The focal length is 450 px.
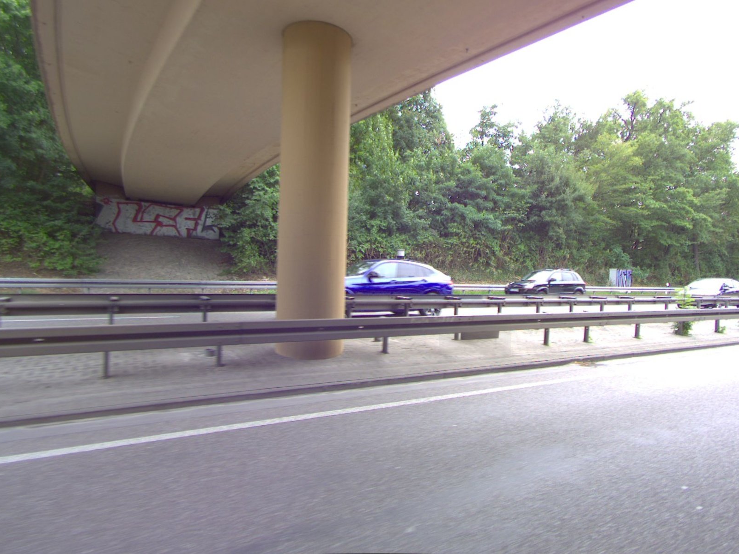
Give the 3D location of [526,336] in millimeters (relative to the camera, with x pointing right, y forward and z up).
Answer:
(3432, 9860, -1258)

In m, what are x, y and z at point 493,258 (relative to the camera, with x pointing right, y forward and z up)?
(9.16, 33.20, 1.33)

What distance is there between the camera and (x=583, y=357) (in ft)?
28.5

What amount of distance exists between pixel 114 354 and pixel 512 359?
6271mm

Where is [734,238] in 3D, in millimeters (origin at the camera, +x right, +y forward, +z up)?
(40186, 49207, 4023)

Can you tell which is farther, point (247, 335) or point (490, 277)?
point (490, 277)

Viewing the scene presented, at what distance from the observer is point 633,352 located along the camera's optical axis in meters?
9.55

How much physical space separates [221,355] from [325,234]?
2.30 m

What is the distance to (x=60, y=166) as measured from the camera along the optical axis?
2401 centimetres

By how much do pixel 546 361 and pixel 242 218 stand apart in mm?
18878

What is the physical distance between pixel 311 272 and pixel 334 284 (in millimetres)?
454

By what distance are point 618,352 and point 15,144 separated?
22.1 metres

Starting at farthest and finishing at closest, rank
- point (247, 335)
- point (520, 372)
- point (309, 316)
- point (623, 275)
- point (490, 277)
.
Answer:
point (623, 275) > point (490, 277) > point (520, 372) > point (309, 316) > point (247, 335)

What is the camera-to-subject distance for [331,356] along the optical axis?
6972 mm

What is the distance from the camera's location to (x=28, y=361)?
5.99 m

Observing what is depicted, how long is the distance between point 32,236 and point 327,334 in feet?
60.5

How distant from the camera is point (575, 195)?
32.9m

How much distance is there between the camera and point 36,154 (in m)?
20.3

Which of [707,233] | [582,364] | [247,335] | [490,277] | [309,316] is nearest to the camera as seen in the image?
[247,335]

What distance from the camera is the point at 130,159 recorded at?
16965mm

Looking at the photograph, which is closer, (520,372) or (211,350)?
(211,350)

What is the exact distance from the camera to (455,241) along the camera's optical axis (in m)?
30.1

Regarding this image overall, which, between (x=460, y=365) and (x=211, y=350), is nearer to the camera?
(x=211, y=350)
